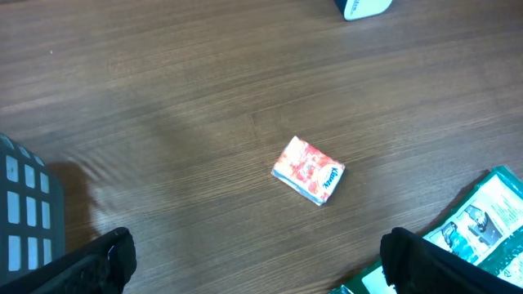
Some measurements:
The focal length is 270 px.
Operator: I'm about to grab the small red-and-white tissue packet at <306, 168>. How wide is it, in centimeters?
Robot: 7.3cm
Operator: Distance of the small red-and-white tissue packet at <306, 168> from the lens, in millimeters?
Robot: 316mm
